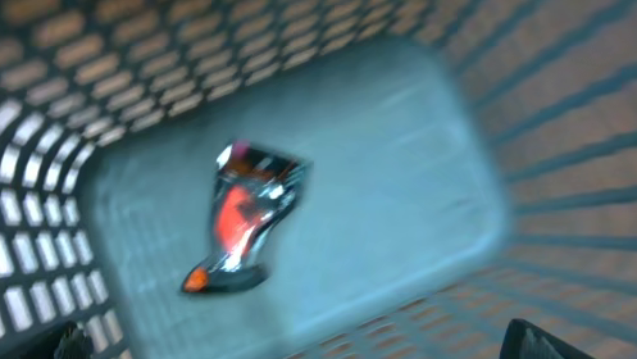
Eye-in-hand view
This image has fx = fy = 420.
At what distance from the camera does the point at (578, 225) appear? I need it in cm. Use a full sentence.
Relative to the camera, the point at (578, 225) sits at a depth of 30.7 cm.
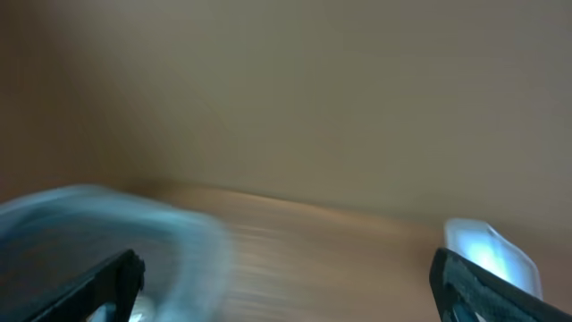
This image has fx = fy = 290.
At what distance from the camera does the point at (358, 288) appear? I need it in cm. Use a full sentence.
Relative to the camera, the point at (358, 288) sits at a depth of 56.0 cm.
